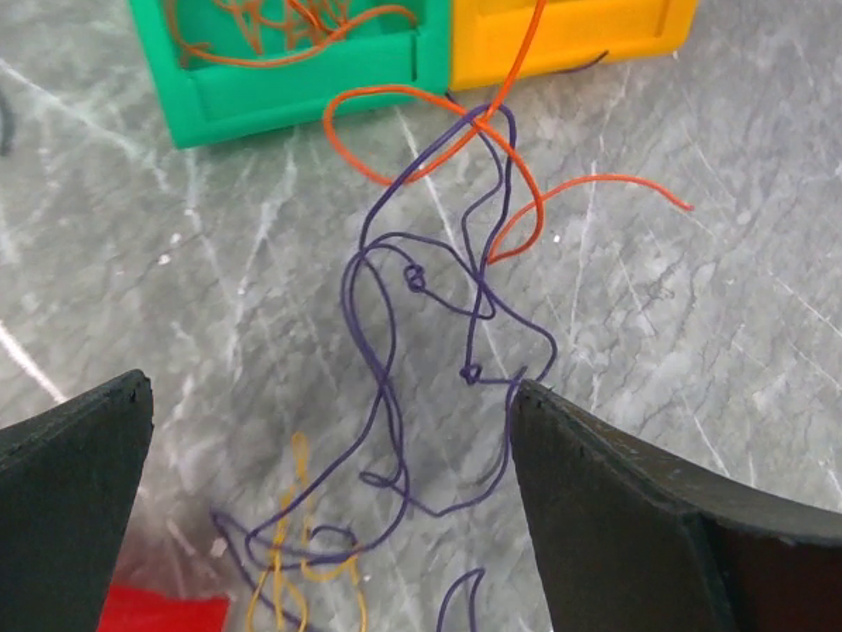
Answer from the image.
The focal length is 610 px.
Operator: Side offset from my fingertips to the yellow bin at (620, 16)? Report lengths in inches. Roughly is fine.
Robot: 5 in right, more or less.
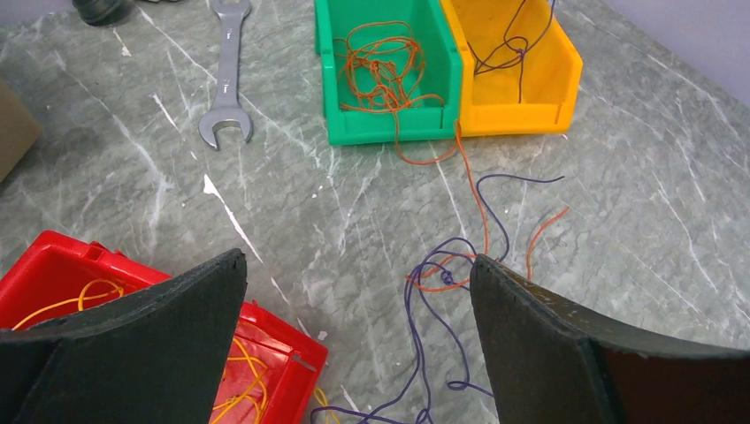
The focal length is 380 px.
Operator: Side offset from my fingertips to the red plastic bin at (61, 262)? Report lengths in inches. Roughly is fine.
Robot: 7 in left, more or less.
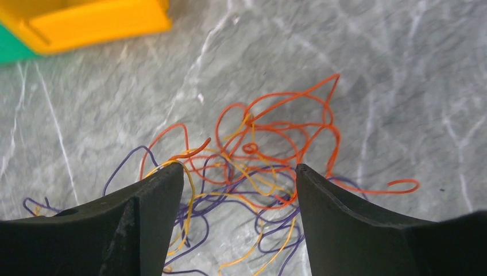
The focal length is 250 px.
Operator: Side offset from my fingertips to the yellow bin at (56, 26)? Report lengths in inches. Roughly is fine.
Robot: 6 in left, more or less.
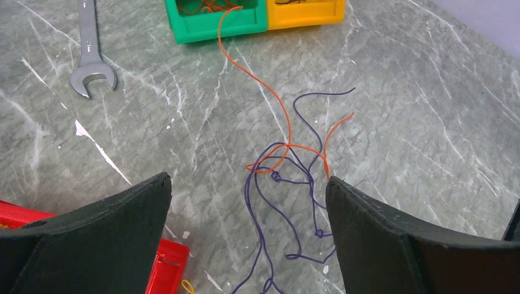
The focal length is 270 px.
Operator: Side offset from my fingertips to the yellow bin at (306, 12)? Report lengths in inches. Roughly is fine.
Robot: 3 in right, more or less.
